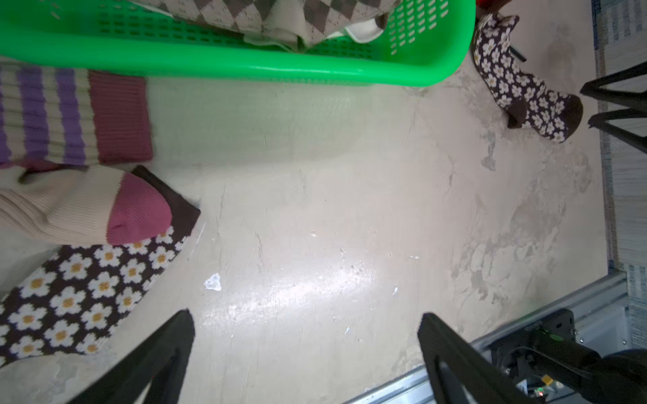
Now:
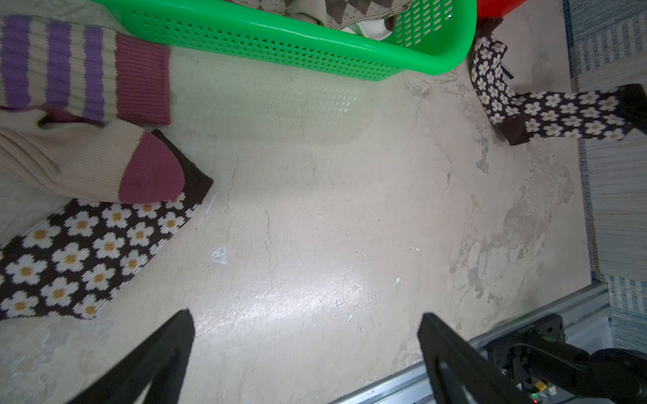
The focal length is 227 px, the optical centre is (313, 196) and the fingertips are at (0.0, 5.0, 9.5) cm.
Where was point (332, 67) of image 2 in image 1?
[316, 82]
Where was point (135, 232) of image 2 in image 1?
[128, 269]
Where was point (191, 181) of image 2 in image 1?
[178, 214]
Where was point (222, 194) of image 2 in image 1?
[211, 222]
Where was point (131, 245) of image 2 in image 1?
[125, 283]
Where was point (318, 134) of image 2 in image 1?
[307, 150]
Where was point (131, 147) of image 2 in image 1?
[113, 191]
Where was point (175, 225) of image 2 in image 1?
[165, 259]
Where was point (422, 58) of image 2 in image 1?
[412, 73]
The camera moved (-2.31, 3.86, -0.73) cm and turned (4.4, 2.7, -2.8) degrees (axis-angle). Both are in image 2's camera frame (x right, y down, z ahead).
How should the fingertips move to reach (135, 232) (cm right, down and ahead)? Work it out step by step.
Match in image 1: (128, 269)
Lens distortion: small
With the camera's turn undone = (128, 269) rotated by (-4.4, -2.7, 2.8) degrees = (100, 282)
Parallax in y = 282 - 232 = 50 px
Pixels from centre = 282 - 196 = 86 px
Depth = (focal length * move down - pixels from centre * move ahead) / parallax = (227 * 3.86 - 86 * (-0.73)) / 50 = (876.22 - (-62.78)) / 50 = 939 / 50 = 18.8 cm
Right of the camera: about -14.7 cm
Down from the camera: about 2.8 cm
From the fingertips = (right, down, depth) - fingertips = (-14.7, 2.8, 18.8) - (0.0, 5.0, 9.5) = (-14.7, -2.2, 9.3) cm
Between the fingers? no
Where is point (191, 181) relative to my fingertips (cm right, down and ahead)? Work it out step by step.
Match in image 1: (178, 214)
Lens distortion: small
With the camera's turn undone = (178, 214) rotated by (-4.4, -2.7, 2.8) degrees = (161, 225)
Parallax in y = 225 - 181 = 44 px
Pixels from centre = 225 - 196 = 29 px
Depth = (focal length * move down - pixels from centre * move ahead) / parallax = (227 * 3.86 - 29 * (-0.73)) / 44 = (876.22 - (-21.17)) / 44 = 897.39 / 44 = 20.4 cm
Right of the camera: about -10.9 cm
Down from the camera: about -1.2 cm
From the fingertips = (right, down, depth) - fingertips = (-10.9, -1.2, 20.4) - (0.0, 5.0, 9.5) = (-10.9, -6.2, 10.9) cm
Between the fingers? no
